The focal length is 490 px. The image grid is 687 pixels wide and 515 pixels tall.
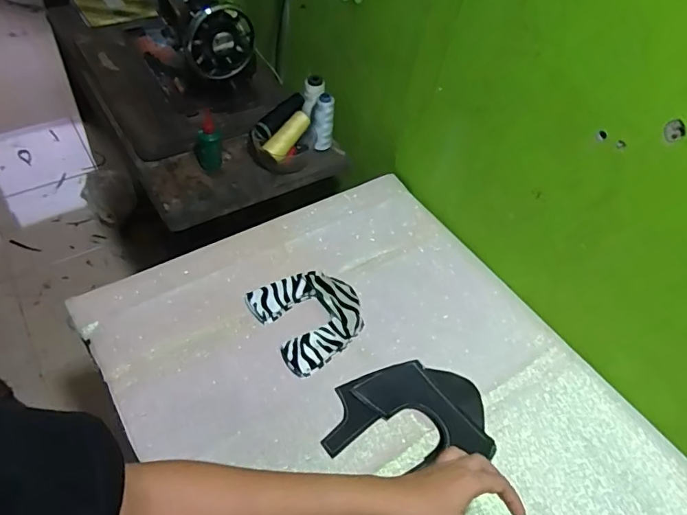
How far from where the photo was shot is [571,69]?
624 millimetres

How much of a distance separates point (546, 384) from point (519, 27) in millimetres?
481

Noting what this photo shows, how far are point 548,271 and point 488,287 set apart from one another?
0.102 metres

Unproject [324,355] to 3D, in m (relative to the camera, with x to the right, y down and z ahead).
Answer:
(-0.028, 0.137, 0.690)

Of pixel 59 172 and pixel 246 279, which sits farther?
pixel 59 172

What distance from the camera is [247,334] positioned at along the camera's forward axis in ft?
2.314

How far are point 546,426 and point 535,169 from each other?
1.133ft

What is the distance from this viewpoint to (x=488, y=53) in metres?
0.713

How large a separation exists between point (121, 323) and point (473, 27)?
65.8 centimetres

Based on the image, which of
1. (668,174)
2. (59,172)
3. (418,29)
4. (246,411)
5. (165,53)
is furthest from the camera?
(59,172)

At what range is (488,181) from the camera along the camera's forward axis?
775mm

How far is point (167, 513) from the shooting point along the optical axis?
1.137ft

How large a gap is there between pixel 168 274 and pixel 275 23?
2.377 feet

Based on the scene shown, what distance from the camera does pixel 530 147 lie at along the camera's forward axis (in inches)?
27.78

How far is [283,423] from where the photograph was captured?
2.068ft

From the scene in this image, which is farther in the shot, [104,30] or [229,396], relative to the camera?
[104,30]

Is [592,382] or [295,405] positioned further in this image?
[592,382]

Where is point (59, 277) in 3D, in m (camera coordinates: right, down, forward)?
(-0.931, 0.067, 1.536)

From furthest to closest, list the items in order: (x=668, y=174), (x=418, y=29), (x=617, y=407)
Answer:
(x=418, y=29) → (x=617, y=407) → (x=668, y=174)

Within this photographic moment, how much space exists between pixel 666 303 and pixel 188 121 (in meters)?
0.848

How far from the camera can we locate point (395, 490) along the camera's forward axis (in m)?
0.416

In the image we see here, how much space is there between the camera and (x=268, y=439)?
2.016ft

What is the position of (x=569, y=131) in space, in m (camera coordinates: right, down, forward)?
(0.282, -0.159, 0.651)
